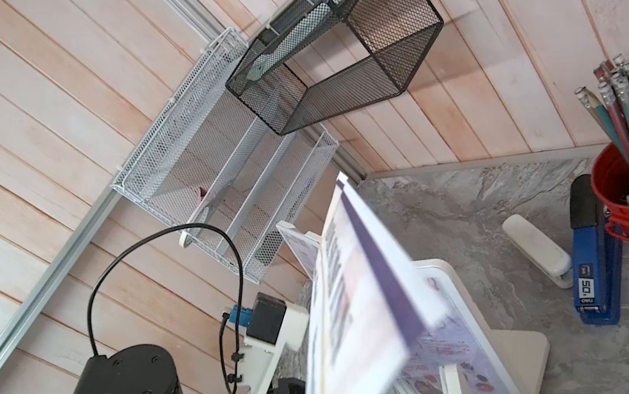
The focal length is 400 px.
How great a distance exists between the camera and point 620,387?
0.367m

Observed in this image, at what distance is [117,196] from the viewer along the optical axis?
2.389ft

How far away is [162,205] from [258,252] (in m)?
0.193

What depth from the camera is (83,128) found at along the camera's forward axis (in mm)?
731

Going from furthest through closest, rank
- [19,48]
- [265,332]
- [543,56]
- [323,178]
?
[323,178] → [19,48] → [543,56] → [265,332]

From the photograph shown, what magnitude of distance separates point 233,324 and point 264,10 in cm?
59.2

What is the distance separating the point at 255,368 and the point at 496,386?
237 mm

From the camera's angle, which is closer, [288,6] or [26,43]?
[288,6]

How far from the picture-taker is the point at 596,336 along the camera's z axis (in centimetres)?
40.8

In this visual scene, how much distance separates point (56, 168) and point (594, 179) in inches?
31.42

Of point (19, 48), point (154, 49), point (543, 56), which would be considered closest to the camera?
point (543, 56)

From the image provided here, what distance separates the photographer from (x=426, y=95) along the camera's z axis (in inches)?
27.31

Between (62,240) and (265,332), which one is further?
(62,240)

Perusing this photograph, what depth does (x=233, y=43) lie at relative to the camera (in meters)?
0.749

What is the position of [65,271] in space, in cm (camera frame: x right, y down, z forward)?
(-44.2, 12.3, 68.2)

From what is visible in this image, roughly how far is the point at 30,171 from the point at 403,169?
710 mm

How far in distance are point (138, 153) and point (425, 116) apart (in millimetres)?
516

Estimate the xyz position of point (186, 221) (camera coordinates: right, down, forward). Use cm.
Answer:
(-24.2, 4.5, 73.5)

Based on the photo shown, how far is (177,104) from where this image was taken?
2.319ft

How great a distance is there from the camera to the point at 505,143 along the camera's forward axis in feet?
2.211

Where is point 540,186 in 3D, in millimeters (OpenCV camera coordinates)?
(322, -13, 573)

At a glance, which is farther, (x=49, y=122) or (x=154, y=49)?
(x=154, y=49)

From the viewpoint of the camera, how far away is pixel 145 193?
2.272ft
